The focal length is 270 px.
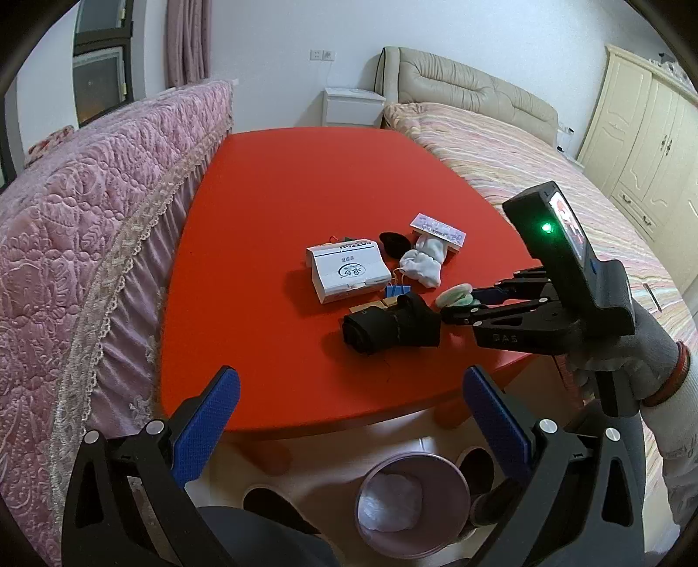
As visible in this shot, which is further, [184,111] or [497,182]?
[497,182]

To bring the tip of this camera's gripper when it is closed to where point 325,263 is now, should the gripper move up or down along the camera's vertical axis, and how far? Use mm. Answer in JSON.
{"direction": "up", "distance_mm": 63}

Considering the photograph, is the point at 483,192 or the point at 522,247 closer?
the point at 522,247

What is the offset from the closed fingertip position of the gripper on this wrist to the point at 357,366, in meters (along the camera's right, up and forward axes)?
(0.005, -0.024, 0.090)

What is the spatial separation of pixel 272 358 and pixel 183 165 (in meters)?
0.365

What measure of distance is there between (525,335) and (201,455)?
18.4 cm

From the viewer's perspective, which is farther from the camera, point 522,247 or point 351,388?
point 522,247

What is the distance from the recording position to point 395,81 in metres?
1.302

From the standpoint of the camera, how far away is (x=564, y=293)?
0.130m

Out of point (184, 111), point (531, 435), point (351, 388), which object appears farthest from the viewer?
point (184, 111)

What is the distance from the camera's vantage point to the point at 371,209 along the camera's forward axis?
1.242 feet

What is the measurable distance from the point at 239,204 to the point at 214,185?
99 mm

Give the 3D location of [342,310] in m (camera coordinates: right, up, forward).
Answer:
(-0.009, -0.014, 0.256)

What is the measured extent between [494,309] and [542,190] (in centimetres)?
10.2

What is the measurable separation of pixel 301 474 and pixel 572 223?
662mm

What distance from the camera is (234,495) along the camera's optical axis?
17.80 inches

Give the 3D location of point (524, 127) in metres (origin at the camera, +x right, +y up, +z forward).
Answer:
(1.339, 1.306, 1.459)

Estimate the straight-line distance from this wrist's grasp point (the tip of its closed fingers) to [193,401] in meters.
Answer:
0.077

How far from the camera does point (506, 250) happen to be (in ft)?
1.189

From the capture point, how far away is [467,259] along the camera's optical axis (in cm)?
33.1

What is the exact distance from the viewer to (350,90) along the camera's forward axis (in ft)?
4.586

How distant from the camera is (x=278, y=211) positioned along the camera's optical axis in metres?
0.352

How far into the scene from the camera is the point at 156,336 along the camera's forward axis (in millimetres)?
278

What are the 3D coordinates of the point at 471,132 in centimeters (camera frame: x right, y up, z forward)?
(64.1, 87.3, 113.9)

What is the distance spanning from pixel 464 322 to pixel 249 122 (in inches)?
79.01

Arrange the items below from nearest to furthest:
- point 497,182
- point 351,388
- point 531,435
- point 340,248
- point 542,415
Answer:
point 531,435
point 351,388
point 340,248
point 542,415
point 497,182

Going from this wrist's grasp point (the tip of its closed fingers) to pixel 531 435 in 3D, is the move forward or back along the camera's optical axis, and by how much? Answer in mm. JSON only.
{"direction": "back", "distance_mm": 70}
